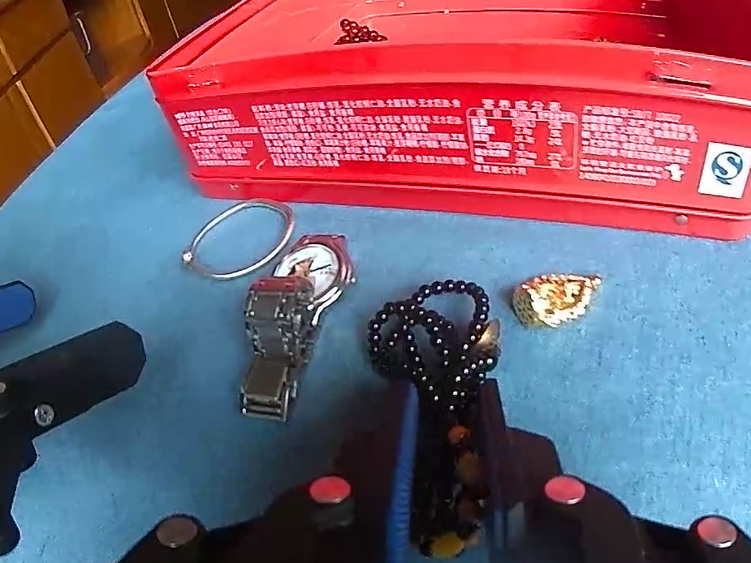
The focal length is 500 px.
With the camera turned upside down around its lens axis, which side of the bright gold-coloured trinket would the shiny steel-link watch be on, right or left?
right
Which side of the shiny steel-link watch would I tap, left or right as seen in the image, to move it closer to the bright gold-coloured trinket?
left
